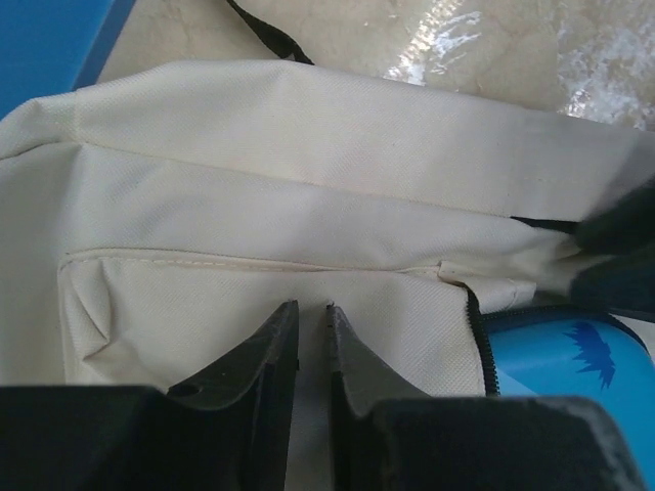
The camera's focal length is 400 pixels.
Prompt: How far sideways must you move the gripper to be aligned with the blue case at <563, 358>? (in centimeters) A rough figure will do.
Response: Right by 9 centimetres.

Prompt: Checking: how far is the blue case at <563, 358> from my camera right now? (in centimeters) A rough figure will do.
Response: 15 centimetres.

